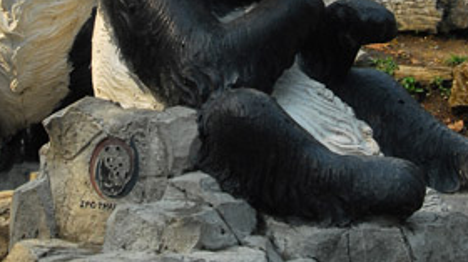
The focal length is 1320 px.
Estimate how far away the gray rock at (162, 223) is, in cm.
341.6
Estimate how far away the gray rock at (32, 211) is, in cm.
382.6
